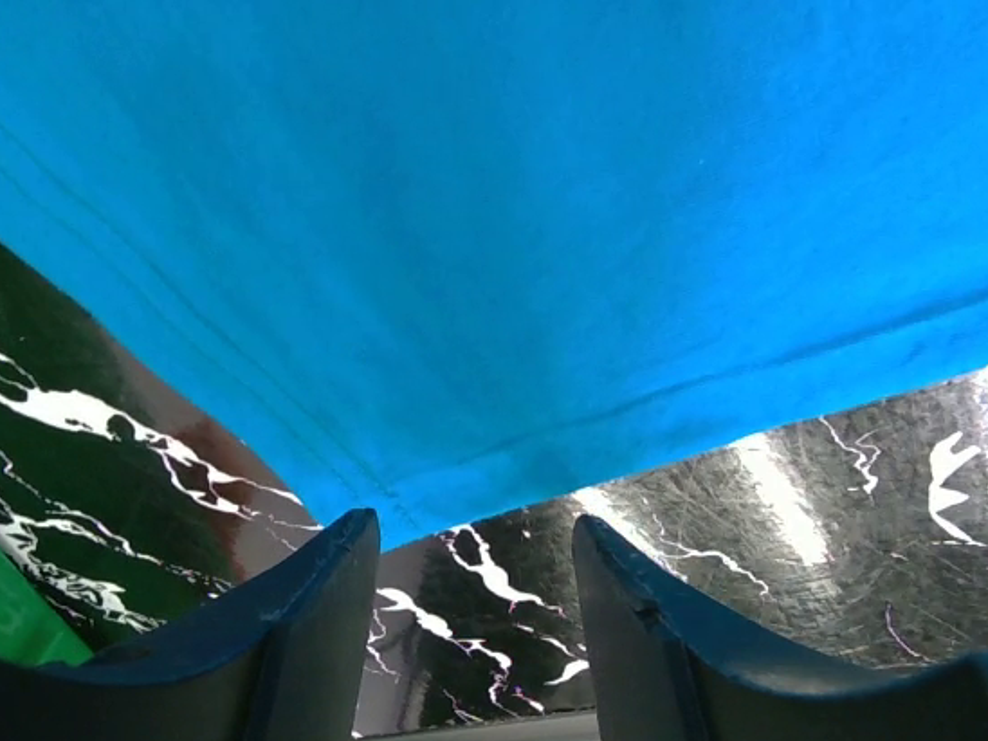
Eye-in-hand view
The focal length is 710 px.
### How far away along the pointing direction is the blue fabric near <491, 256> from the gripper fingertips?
Approx. 2.0 cm.

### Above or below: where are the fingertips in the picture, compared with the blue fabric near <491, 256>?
Below.

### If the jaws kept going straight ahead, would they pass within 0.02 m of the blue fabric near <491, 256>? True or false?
false

